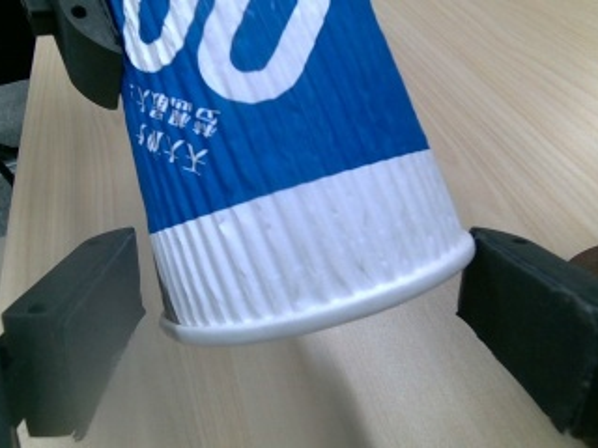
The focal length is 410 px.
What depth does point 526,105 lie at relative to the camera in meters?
0.272

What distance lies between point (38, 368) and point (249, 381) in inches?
4.67

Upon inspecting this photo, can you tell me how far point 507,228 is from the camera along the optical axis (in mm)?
213

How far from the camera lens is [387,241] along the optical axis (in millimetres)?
65

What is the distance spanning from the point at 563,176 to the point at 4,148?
1.439 m

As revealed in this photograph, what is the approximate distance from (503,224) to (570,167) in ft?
0.204

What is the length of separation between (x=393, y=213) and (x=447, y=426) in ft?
0.415

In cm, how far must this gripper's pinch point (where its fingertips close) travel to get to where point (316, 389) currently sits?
8.1

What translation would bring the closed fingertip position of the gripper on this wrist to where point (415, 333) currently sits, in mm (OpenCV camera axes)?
(51, 41, 67)

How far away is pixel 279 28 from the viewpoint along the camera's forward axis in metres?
0.064

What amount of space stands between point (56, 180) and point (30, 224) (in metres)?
0.036

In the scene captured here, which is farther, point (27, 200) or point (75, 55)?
point (27, 200)

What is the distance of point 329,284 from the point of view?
0.063 meters

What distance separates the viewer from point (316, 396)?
6.46 inches

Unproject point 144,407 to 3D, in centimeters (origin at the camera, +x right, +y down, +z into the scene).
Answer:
(-6.3, 7.6, 16.1)

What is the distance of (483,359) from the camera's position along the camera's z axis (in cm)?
17.3

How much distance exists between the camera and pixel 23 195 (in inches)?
9.43

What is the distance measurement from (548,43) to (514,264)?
0.315m

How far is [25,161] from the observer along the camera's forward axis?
0.848 feet

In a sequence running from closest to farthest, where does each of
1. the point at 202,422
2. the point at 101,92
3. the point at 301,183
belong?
the point at 301,183 → the point at 101,92 → the point at 202,422

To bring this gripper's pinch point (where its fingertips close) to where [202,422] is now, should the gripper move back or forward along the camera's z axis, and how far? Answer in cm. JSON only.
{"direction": "forward", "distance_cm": 4.5}

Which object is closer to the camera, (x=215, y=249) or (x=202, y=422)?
(x=215, y=249)

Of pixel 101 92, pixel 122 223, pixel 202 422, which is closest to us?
pixel 101 92

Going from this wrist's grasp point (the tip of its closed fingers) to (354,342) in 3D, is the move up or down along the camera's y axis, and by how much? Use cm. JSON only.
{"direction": "down", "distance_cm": 4.5}

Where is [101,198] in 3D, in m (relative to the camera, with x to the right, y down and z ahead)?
(-0.118, -0.015, 0.234)

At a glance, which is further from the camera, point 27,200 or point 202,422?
point 27,200

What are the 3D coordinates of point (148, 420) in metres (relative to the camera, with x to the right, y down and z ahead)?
(-0.061, 0.079, 0.158)
